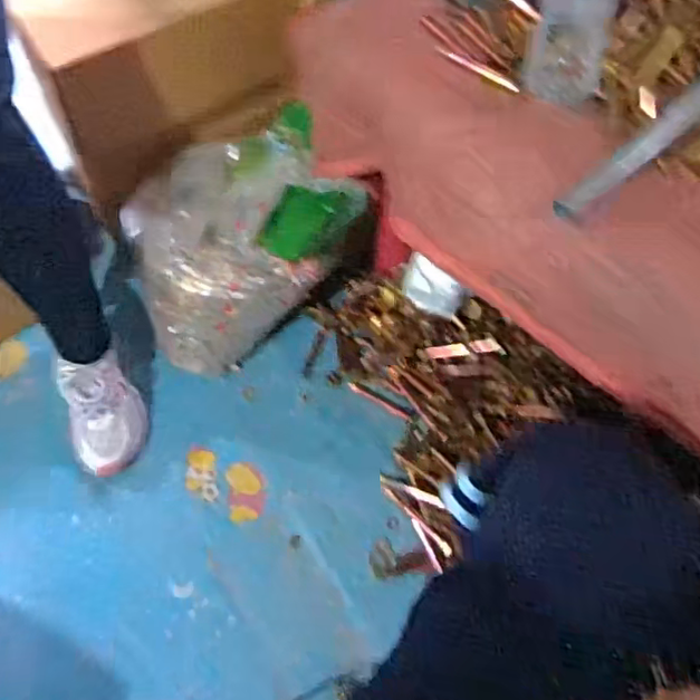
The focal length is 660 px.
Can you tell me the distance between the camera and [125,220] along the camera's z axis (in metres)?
0.90

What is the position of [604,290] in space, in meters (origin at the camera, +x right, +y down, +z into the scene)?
(0.207, -0.058, 0.599)

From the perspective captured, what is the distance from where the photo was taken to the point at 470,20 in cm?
65.0

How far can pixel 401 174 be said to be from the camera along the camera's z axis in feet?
2.23

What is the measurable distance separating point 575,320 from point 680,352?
0.265 feet

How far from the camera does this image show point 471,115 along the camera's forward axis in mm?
625

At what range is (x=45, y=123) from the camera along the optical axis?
3.495ft

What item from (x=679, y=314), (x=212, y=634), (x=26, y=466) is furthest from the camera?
(x=26, y=466)

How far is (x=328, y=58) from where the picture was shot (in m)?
0.72

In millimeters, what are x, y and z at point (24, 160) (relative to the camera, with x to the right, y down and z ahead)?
(-388, -225, 703)

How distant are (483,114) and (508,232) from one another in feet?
0.38

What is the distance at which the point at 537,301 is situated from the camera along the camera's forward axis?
24.88 inches

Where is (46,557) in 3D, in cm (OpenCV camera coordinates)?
(-41.2, 26.8, 88.5)

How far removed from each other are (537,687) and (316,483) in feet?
1.70

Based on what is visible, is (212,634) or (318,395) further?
(318,395)

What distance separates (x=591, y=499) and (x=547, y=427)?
9.4 cm

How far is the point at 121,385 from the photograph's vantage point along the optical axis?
0.92m

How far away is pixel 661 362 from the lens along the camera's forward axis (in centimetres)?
58.7

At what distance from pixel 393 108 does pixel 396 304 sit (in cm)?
38.5

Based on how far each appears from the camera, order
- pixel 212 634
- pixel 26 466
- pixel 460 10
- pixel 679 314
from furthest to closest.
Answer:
1. pixel 26 466
2. pixel 212 634
3. pixel 460 10
4. pixel 679 314

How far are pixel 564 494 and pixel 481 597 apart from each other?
0.47 metres

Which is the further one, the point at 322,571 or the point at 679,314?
the point at 322,571
